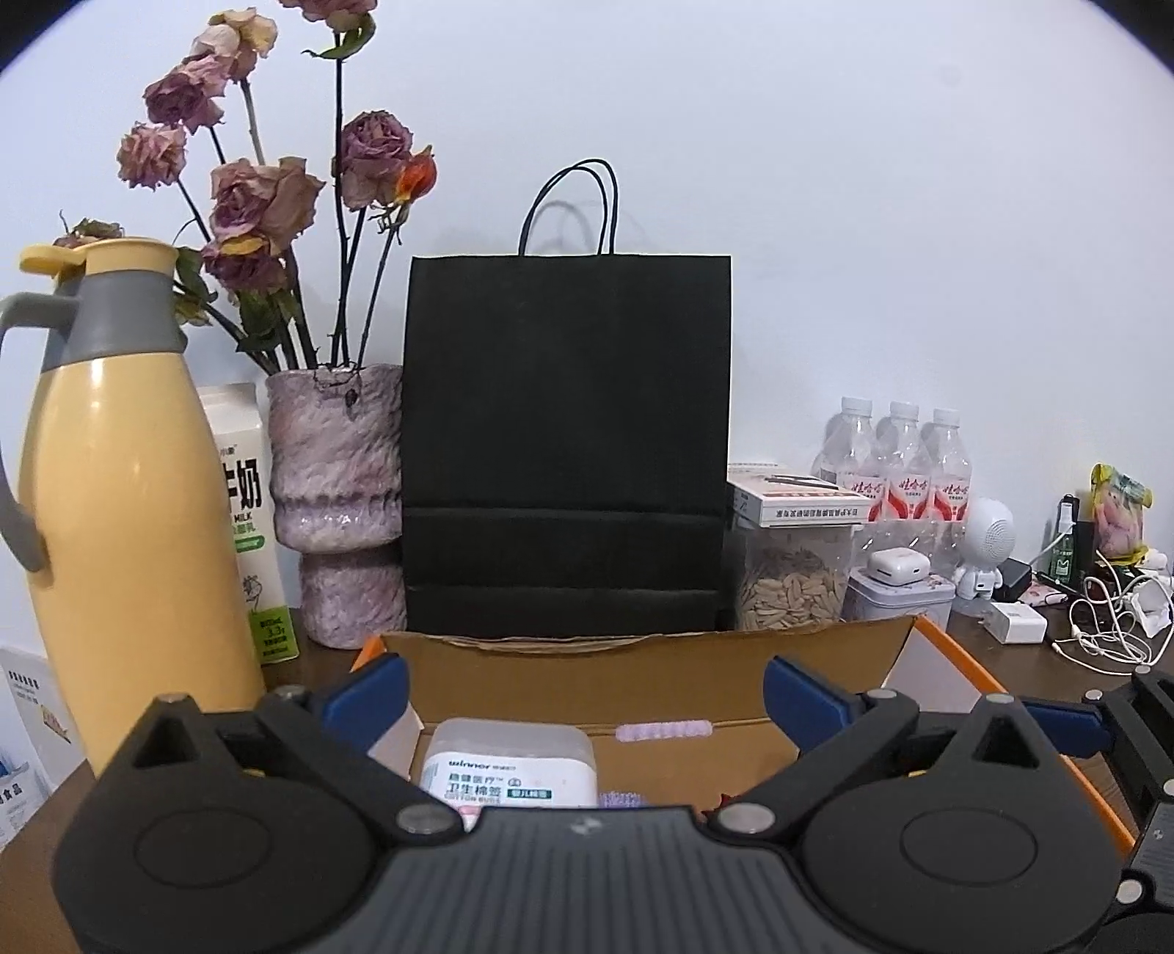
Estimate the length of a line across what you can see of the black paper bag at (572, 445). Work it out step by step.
Real size ≈ 24.8 cm
Edge pixels: (401, 443), (726, 448)
Apparent size = √((726 − 401)² + (448 − 443)²) = 325 px
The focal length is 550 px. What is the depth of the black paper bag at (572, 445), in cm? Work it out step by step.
Depth = focal length × real size / apparent size = 550 × 24.8 / 325 = 42.0 cm
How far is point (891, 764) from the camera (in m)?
0.076
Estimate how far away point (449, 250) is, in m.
0.456
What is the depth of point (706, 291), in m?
0.368
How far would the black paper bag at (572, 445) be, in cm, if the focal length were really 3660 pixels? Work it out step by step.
Depth = focal length × real size / apparent size = 3660 × 24.8 / 325 = 279.3 cm
